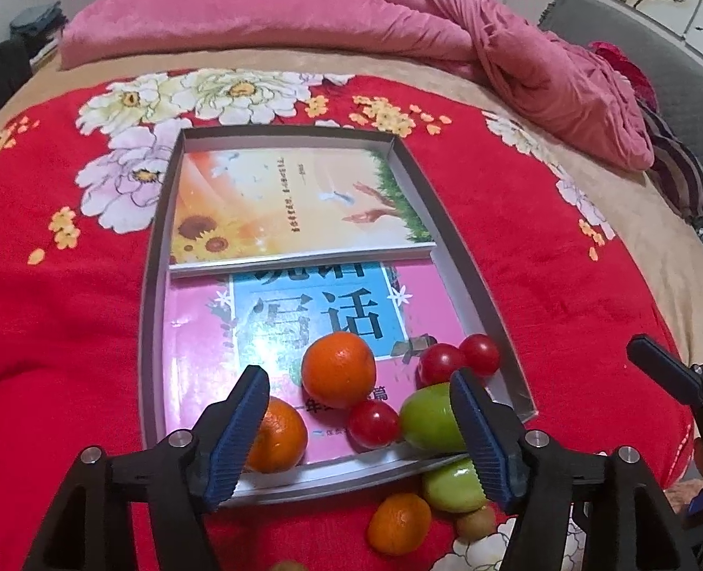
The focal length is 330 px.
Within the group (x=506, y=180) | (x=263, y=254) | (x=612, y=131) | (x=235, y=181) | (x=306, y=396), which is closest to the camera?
(x=306, y=396)

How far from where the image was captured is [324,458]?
169mm

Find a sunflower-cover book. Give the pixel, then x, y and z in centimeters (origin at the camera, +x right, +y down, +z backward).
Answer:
(289, 207), at (-5.0, -6.2, -26.0)

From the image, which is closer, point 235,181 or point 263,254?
point 263,254

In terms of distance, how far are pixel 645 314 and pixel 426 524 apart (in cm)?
37.7

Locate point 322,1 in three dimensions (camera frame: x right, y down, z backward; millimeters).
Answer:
(-66, -586, -503)

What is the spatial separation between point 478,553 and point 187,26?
803mm

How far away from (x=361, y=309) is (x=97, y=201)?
243 millimetres

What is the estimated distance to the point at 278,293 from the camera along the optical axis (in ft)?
0.732

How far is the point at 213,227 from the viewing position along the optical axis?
0.230m

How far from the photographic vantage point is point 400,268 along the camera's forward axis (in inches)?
10.28

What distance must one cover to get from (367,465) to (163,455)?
13.5cm

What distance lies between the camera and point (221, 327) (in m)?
0.200

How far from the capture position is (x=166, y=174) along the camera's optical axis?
226 millimetres

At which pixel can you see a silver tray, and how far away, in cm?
[151, 326], 17.0 cm

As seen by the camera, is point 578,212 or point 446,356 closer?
point 446,356

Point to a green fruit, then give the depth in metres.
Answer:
[432, 418], 0.161 metres

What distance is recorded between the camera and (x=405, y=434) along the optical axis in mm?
169

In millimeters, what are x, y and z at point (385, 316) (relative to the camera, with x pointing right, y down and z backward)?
(24, 22, -233)

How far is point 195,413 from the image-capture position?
16.6 centimetres
